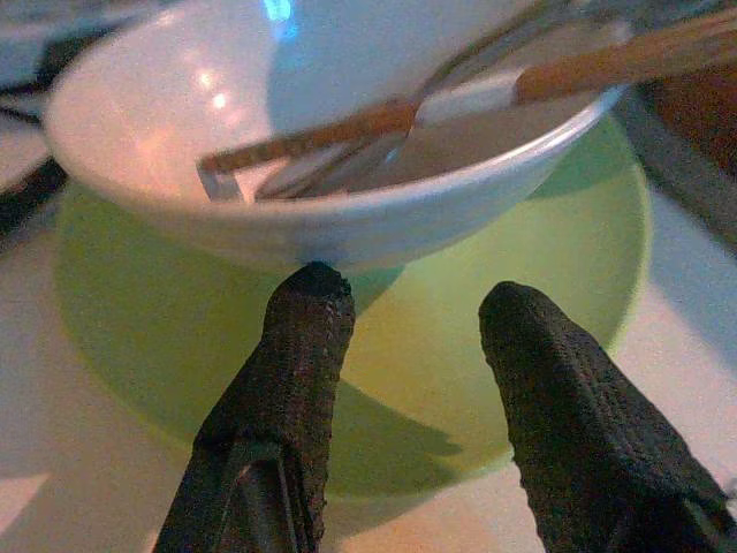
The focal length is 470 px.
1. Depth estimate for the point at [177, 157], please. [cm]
14.6
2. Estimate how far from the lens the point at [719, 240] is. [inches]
6.5
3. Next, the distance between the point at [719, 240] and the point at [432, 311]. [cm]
10.9
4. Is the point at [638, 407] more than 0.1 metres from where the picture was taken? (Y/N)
N
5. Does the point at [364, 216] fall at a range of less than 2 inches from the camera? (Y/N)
N
